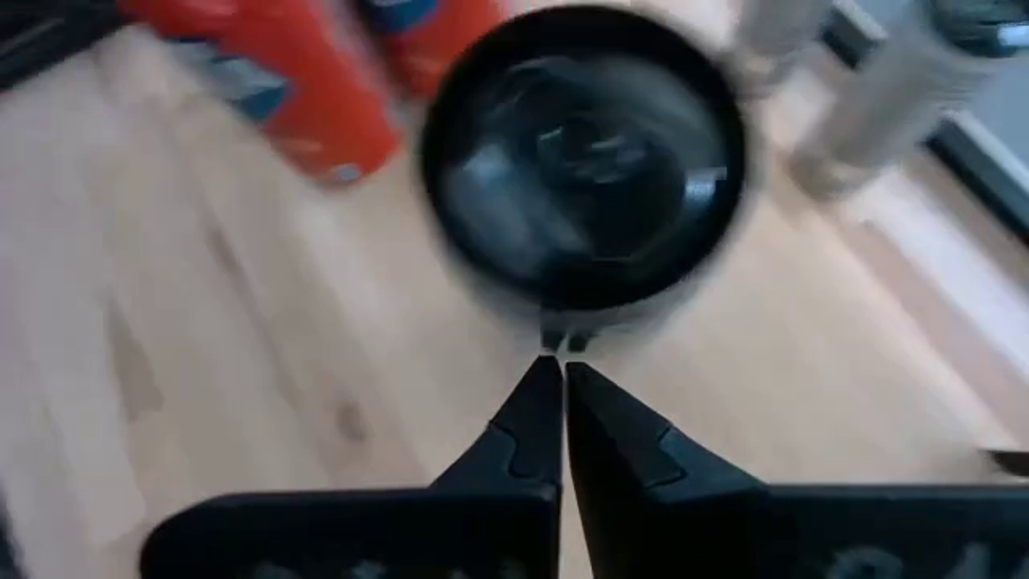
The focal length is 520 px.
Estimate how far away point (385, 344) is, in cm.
23.9
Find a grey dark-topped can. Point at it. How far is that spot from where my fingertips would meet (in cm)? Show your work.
Where the fingertips would meet: at (575, 380), depth: about 10.9 cm
Grey dark-topped can: at (959, 39), depth: about 24.6 cm
Ahead = object depth - fingertip depth = 24.6 - 10.9 = 13.7 cm
Right of the fingertips: about 19.6 cm
Down from the fingertips: about -13.8 cm
Straight-line distance = sqrt(ahead^2 + right^2 + down^2) = sqrt(13.7^2 + 19.6^2 + (-13.8)^2) = 27.6 cm
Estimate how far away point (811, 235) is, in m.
0.38
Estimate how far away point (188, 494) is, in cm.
37.3
